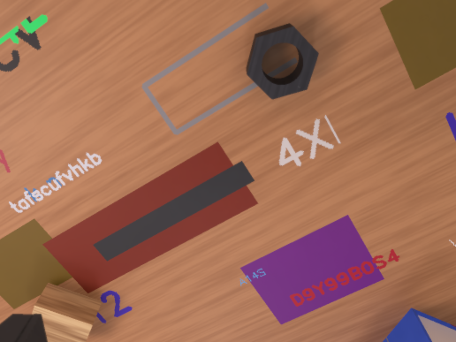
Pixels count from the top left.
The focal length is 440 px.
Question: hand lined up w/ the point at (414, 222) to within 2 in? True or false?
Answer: false

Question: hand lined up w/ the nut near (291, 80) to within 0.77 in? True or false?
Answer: false

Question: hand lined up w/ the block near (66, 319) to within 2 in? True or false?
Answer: false

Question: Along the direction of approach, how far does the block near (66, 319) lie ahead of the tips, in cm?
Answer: 9.4 cm

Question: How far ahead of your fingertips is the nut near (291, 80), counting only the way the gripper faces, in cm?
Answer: 10.2 cm

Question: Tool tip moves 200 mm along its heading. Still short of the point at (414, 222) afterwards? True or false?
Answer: false

